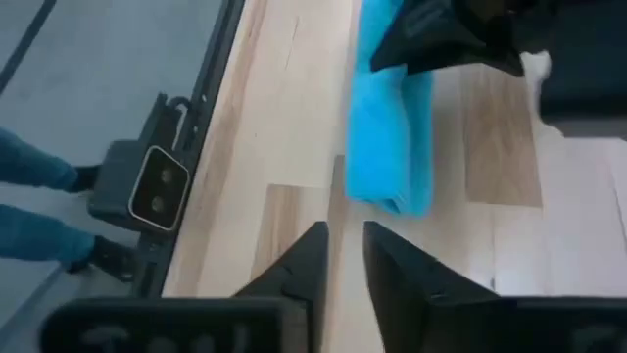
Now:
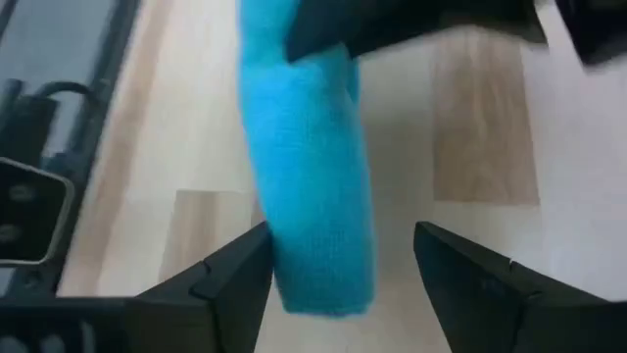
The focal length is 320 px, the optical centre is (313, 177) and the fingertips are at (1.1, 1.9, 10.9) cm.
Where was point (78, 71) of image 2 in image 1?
[184, 88]
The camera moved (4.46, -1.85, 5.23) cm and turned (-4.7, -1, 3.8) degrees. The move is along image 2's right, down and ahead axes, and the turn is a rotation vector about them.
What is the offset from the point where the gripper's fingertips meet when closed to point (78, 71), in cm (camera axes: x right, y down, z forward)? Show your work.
Match in image 1: (184, 88)
Lens distortion: small
With the camera's turn undone = (184, 88) rotated by (4.7, 1, -3.8) degrees = (181, 69)
Parallax in x = 181 − 78 = 103 px
Pixels from centre = 181 − 313 = -132 px
Depth = (focal length × move right − pixels from centre × move ahead) ÷ parallax = (320 × 4.46 − (-132) × 5.23) ÷ 103 = (1427.2 − (-690.36)) ÷ 103 = 2117.56 ÷ 103 = 20.6 cm
Right of the camera ≈ -15.3 cm
Down from the camera ≈ -7.0 cm
From the fingertips = (right, down, depth) − fingertips = (-15.3, -7.0, 20.6) − (1.1, 1.9, 10.9) = (-16.4, -8.9, 9.7) cm
If I closed now, would that point be between the fingertips? no
